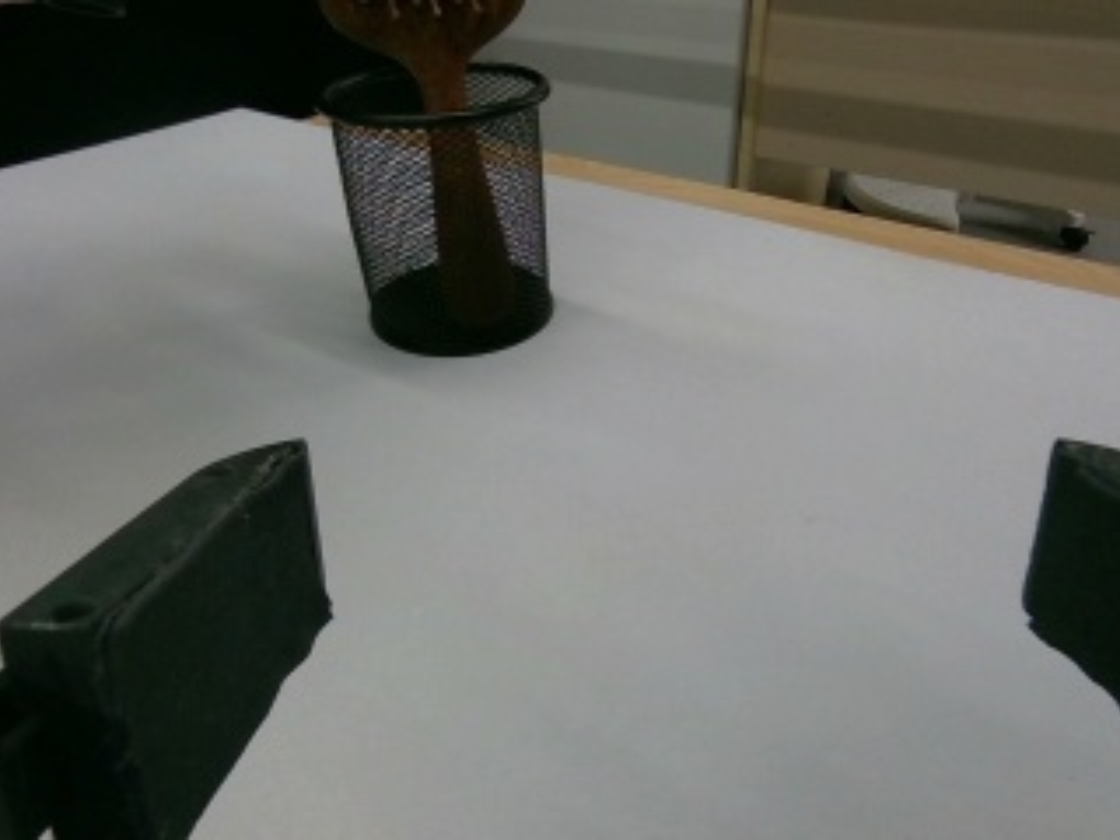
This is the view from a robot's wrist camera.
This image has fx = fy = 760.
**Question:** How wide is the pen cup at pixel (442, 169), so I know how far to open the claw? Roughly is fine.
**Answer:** 0.08 meters

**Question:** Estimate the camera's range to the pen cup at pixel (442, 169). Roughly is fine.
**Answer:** 0.28 meters

